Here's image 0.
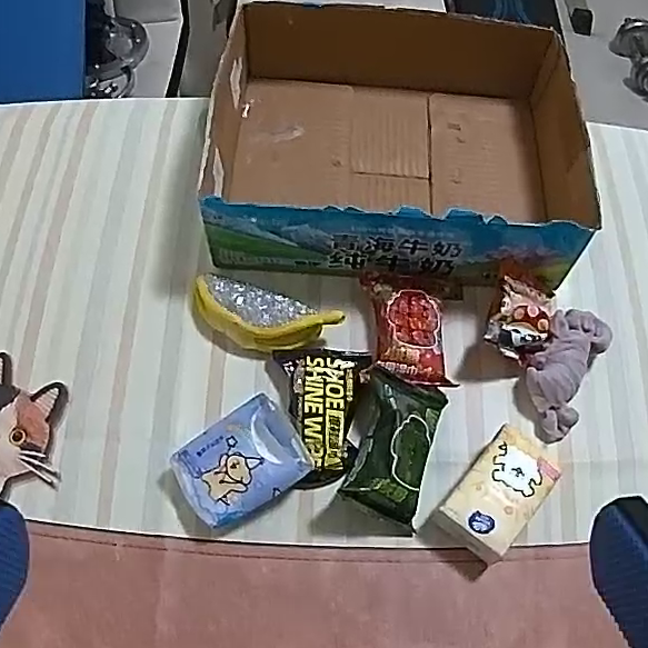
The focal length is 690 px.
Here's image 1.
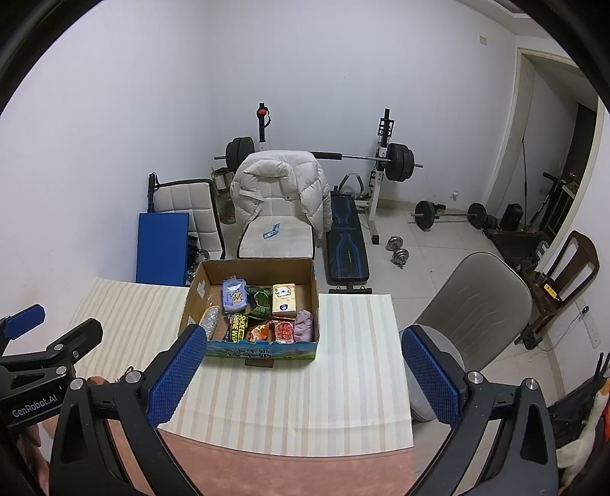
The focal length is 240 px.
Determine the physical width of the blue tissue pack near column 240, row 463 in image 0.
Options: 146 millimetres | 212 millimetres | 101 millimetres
101 millimetres

